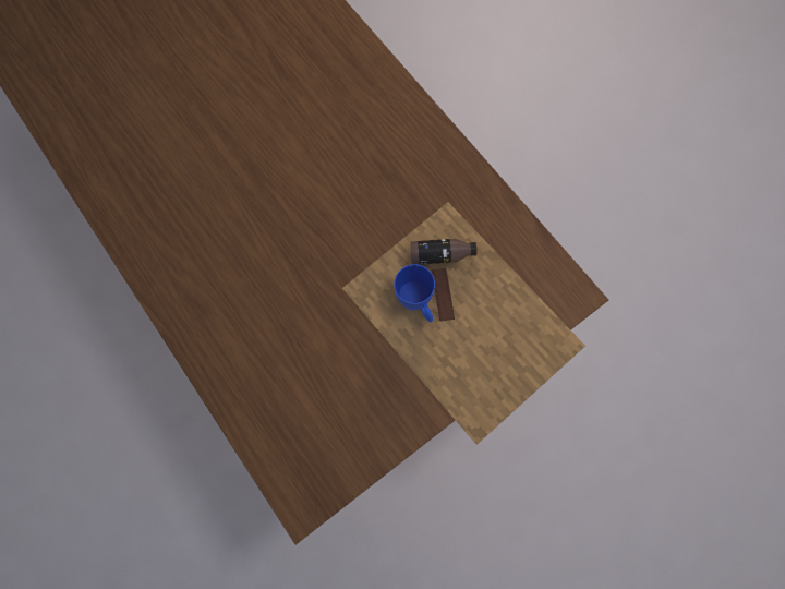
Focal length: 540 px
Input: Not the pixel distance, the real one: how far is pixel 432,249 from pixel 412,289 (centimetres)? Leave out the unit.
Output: 10.3
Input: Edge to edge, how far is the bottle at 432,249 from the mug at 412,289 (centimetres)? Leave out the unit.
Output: 2.6
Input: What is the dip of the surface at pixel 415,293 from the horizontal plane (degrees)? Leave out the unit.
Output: 0
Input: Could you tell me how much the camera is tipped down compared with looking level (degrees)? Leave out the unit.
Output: 76
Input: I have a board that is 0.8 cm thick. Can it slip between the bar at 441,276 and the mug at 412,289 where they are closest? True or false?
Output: true
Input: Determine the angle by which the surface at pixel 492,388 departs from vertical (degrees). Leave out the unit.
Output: 90
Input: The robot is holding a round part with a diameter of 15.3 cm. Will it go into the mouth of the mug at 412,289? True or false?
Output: false
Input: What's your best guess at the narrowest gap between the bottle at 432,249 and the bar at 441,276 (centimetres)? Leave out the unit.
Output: 1.2
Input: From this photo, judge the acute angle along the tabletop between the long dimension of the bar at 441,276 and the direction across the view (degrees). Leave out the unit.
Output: 82
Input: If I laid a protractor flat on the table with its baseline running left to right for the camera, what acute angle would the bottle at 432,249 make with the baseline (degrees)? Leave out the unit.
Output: 4
